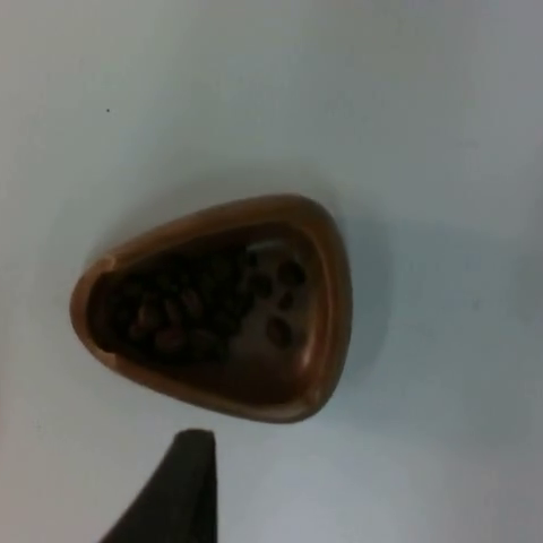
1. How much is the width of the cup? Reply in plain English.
The real-world width of the cup is close to 68 millimeters.
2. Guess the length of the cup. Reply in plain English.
From one end to the other, the cup is roughly 97 millimeters.
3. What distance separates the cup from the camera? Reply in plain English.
The cup lies at roughly 232 millimeters from the camera.
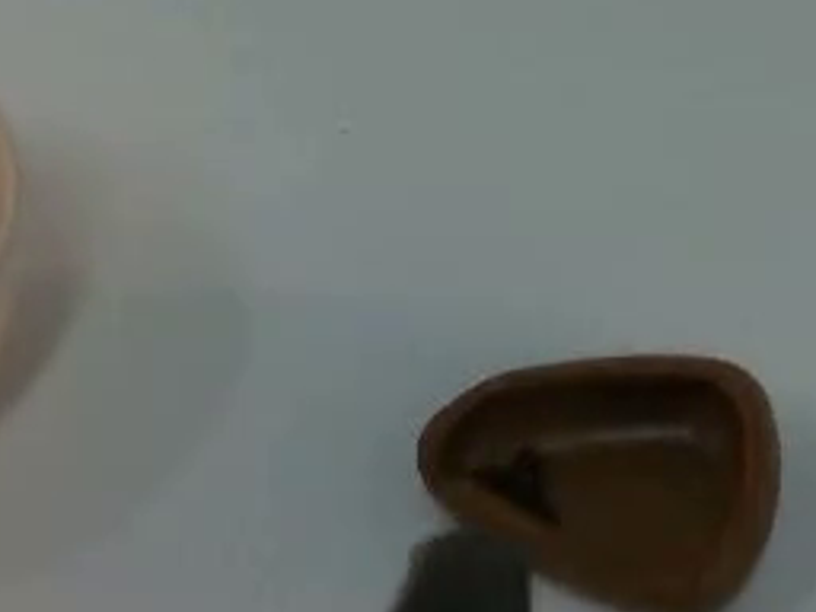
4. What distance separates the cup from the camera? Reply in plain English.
The cup lies at roughly 521 millimeters from the camera.
